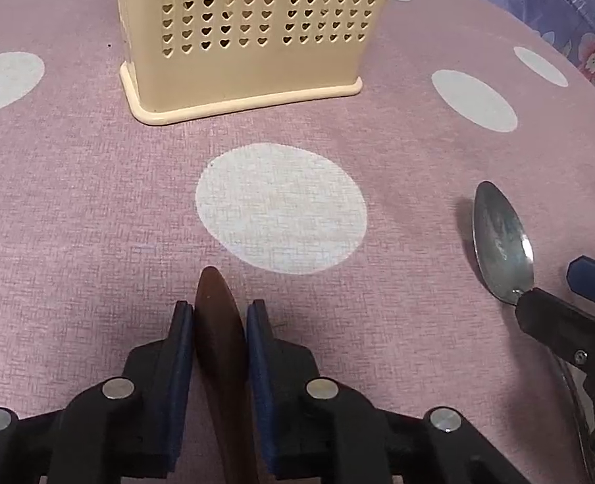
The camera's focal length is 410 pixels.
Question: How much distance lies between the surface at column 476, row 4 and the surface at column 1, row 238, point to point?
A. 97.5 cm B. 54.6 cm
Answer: B. 54.6 cm

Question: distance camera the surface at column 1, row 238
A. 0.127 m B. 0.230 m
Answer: A. 0.127 m

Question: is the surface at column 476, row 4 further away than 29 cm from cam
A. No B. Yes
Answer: B. Yes

